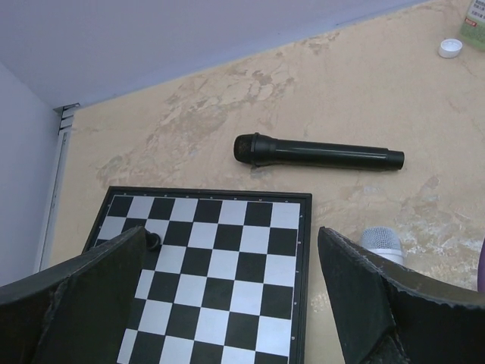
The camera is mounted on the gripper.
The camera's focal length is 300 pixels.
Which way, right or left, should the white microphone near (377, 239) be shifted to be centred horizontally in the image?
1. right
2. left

2

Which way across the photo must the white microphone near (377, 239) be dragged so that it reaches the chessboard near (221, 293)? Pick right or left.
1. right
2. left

2

